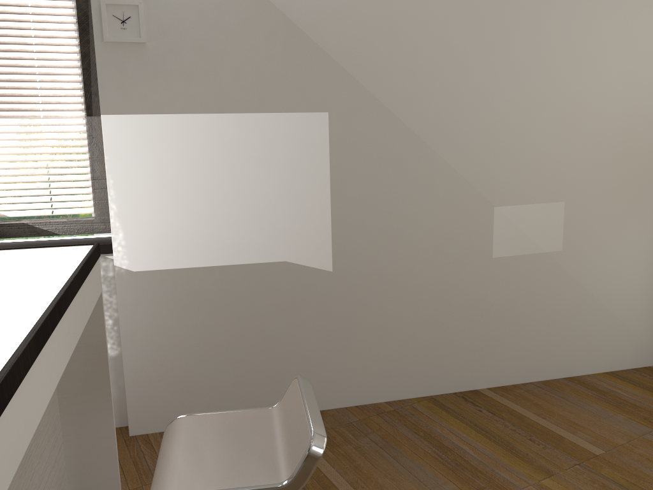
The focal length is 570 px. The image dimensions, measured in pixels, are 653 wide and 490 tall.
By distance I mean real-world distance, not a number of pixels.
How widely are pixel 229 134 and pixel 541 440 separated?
2207mm

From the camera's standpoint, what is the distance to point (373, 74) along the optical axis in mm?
2917

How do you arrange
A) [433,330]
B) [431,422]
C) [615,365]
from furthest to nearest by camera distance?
[615,365] → [433,330] → [431,422]

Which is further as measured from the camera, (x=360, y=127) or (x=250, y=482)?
(x=360, y=127)

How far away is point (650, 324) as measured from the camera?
3.69 metres

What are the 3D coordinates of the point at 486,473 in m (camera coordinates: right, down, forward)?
(0.74, 1.06, 2.62)

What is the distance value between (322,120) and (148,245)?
1074 mm

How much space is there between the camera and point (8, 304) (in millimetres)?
1476

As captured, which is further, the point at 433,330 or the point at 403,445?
the point at 433,330

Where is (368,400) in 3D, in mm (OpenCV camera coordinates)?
(242, 900, 3278)

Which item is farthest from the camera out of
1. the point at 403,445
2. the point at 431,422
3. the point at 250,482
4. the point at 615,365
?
the point at 615,365

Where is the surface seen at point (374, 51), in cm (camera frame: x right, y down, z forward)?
(25, -99, 289)

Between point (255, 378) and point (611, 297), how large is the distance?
227 cm

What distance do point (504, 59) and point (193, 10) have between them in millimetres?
1654

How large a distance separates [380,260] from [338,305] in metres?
0.34

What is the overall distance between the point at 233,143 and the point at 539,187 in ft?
5.83

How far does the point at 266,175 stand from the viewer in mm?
2880

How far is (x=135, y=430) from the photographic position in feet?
9.74

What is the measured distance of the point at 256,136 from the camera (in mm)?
2829

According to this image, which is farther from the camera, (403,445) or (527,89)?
(527,89)

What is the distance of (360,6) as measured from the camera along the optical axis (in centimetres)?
283

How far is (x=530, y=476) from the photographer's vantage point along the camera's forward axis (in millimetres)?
2589

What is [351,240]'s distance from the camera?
3063 mm
